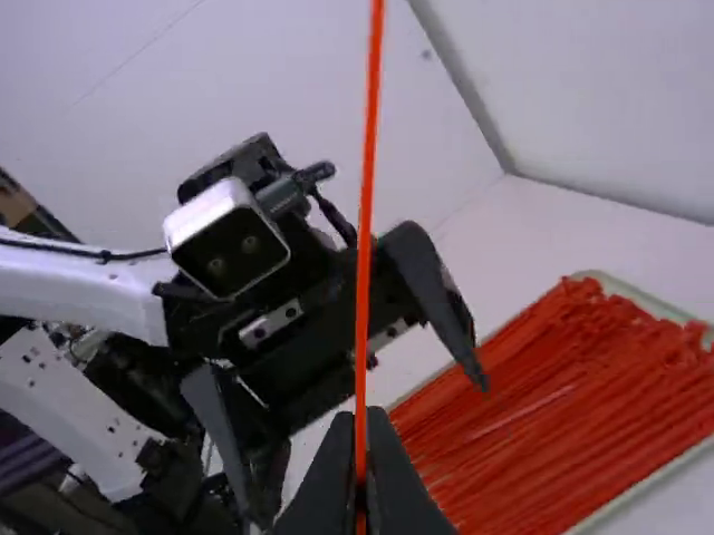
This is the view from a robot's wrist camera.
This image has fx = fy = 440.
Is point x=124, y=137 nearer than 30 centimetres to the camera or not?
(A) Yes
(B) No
(B)
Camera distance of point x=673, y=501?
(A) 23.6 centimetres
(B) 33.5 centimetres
(B)
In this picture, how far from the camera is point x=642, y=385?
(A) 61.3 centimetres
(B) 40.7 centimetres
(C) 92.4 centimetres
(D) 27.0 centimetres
(B)
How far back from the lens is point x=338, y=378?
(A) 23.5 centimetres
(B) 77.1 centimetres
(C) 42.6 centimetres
(A)
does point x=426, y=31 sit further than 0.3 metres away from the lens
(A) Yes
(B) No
(A)
